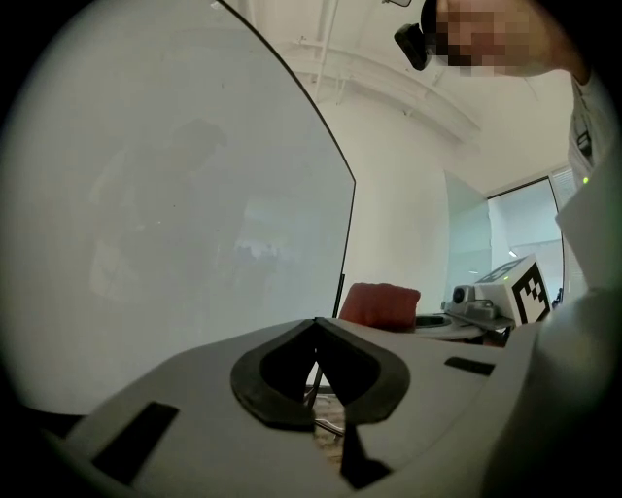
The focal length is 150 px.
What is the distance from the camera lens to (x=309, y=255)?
0.509 m

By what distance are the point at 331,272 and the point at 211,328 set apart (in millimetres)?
547

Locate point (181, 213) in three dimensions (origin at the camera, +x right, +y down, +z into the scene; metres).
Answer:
(-0.203, -0.055, 0.180)

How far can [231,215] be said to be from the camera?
0.257 metres

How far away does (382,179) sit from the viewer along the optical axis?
1262 millimetres

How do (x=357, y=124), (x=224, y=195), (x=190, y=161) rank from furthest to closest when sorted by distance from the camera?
(x=357, y=124), (x=224, y=195), (x=190, y=161)

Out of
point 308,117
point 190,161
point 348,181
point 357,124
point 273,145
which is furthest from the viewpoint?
point 357,124

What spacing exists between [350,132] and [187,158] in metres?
1.766

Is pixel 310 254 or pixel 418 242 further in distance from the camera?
pixel 418 242

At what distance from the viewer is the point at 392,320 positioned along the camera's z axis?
0.103m

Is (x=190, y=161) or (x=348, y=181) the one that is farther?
(x=348, y=181)

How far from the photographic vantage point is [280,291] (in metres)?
0.397

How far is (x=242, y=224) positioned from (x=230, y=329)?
0.225 meters

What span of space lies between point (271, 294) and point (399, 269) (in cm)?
113.3

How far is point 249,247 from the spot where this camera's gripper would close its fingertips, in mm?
243

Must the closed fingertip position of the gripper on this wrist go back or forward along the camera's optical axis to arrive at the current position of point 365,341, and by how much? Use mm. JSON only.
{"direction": "back", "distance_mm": 42}

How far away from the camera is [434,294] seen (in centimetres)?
102.0

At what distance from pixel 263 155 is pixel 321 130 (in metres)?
0.338

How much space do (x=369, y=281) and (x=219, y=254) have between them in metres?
1.152

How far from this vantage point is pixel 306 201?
0.460 metres

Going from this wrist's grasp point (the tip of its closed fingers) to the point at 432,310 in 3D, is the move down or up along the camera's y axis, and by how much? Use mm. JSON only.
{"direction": "down", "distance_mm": 484}

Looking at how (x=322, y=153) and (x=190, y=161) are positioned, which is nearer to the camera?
(x=190, y=161)

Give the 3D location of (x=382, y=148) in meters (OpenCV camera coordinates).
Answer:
(0.763, -1.089, 1.321)

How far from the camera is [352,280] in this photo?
118.0 cm

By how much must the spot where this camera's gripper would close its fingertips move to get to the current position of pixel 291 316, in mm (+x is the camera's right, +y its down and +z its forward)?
(-76, 168, 340)

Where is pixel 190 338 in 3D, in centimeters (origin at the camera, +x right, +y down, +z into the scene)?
(-21.7, 16.2, 19.4)

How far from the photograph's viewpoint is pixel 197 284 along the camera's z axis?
0.212 metres
